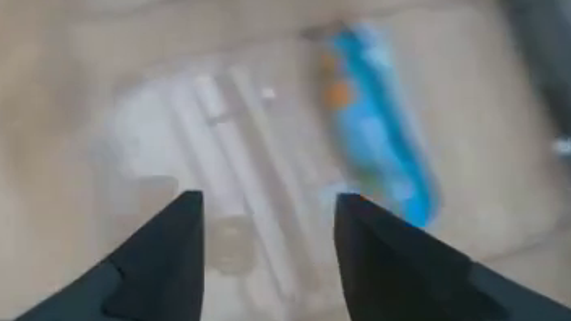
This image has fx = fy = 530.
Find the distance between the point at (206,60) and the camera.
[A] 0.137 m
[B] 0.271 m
B
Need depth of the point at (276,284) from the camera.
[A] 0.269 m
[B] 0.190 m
A
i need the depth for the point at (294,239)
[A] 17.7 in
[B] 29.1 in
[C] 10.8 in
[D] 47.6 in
C
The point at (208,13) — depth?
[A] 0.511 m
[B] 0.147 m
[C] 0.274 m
C
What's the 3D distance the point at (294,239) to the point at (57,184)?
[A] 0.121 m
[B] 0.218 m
A
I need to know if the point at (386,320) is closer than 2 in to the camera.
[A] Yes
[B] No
B
